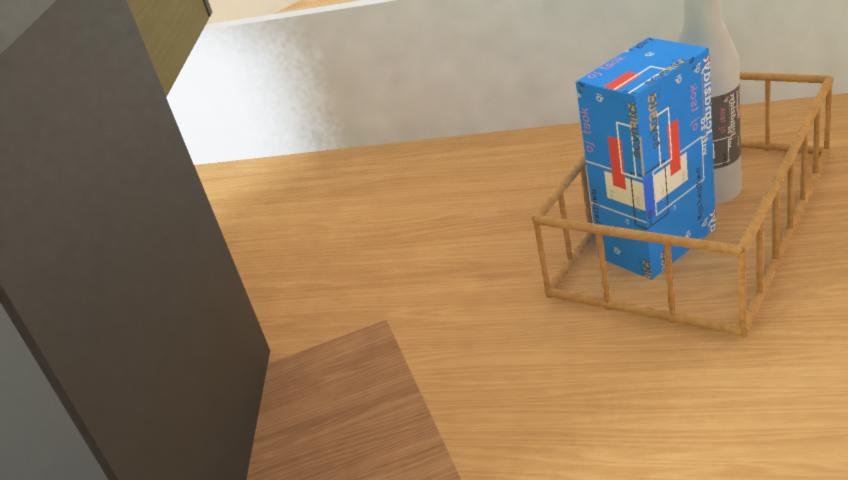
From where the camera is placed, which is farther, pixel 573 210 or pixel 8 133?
pixel 573 210

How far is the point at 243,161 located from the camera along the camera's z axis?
1.157 metres

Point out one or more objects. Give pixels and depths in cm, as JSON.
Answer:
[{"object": "box", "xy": [649, 149], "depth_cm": 70.7}]

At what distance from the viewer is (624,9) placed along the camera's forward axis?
95.7 centimetres

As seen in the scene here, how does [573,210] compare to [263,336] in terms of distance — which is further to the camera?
[573,210]

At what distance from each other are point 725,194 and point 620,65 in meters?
0.201

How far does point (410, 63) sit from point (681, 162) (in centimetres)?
40.6

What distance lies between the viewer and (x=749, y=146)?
91.0 cm

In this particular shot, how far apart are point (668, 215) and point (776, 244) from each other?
0.092 m

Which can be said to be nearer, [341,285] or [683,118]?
[683,118]

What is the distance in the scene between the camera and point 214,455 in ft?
2.038

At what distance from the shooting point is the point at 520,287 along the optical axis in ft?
2.636

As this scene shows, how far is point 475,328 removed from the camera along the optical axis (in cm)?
76.9

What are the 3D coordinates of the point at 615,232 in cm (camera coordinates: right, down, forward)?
(15.3, -0.6, 69.6)

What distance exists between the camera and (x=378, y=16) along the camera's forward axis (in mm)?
1012

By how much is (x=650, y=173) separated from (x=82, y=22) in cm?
44.4

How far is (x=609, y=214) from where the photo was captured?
0.770 meters

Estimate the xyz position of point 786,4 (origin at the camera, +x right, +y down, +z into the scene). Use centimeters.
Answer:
(38.4, -25.0, 92.4)
